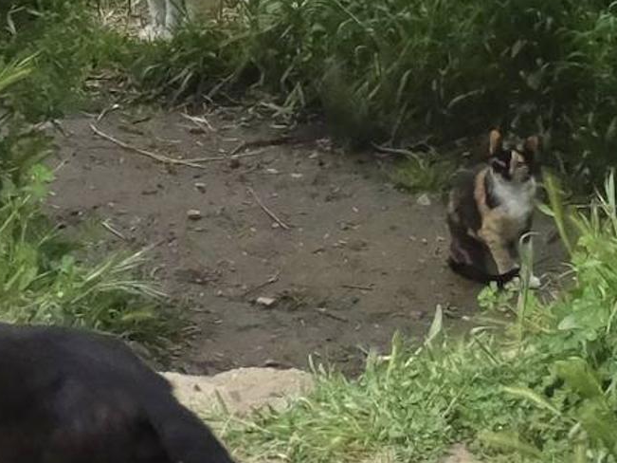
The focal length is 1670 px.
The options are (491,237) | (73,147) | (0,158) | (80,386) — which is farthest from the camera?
(73,147)

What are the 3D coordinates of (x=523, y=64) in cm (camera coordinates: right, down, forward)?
(116, -91, 918)

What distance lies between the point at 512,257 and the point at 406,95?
5.29ft

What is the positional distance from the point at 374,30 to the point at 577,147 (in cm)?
130

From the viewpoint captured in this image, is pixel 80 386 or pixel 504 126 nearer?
pixel 80 386

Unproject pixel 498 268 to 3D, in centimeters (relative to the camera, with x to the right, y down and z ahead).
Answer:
(92, 18, 822)

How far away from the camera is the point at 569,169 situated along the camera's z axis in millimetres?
8948

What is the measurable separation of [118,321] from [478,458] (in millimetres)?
2430

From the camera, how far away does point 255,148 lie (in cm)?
986

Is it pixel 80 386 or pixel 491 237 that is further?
pixel 491 237

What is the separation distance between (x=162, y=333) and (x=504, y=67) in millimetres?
2925

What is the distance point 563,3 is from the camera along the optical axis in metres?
9.01

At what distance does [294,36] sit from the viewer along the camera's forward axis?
32.8ft

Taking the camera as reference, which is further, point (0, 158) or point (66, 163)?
point (66, 163)

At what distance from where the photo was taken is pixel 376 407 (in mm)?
4976

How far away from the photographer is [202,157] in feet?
31.9

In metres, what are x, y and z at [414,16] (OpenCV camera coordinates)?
(0.58, -1.17, 9.19)

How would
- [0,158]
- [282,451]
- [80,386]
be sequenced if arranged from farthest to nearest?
[0,158] > [282,451] > [80,386]

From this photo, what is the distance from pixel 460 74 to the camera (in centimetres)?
927

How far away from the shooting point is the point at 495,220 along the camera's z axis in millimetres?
8042

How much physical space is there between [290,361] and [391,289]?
109 centimetres

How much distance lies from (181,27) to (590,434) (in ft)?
21.0

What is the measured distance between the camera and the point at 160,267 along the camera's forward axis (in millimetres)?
8406
